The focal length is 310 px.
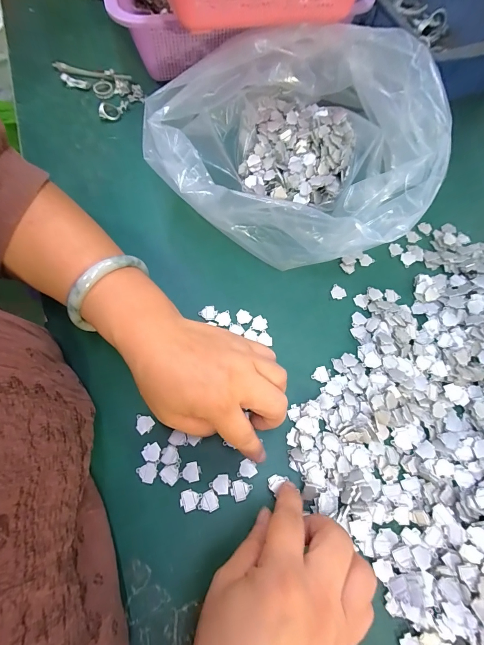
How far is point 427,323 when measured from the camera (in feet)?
0.97

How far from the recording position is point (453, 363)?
0.910ft

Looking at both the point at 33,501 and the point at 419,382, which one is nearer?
the point at 33,501

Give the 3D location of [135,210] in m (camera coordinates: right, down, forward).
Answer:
(-0.113, -0.120, 0.335)

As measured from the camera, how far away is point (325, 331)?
295mm

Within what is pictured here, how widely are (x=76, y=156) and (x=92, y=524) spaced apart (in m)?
0.37

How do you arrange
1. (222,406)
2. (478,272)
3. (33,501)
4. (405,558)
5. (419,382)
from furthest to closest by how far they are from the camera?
(478,272) > (419,382) > (405,558) > (222,406) > (33,501)

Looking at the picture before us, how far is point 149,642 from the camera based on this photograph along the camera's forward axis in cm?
20.9

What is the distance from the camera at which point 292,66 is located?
1.113ft

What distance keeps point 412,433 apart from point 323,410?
2.93 inches

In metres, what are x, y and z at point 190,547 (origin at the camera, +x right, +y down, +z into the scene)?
(-0.038, 0.165, 0.230)

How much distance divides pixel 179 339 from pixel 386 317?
196mm

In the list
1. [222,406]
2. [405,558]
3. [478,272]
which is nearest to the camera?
[222,406]

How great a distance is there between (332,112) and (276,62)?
77 mm

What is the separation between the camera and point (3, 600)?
131mm

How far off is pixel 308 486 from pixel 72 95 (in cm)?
50.7

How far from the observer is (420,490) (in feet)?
0.80

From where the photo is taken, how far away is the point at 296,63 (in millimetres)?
338

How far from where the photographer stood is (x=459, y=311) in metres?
0.30

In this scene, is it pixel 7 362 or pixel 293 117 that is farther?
pixel 293 117

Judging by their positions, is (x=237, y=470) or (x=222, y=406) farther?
(x=237, y=470)

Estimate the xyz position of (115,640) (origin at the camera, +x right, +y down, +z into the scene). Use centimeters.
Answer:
(-7.2, 18.1, 17.9)

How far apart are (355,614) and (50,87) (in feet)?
1.92
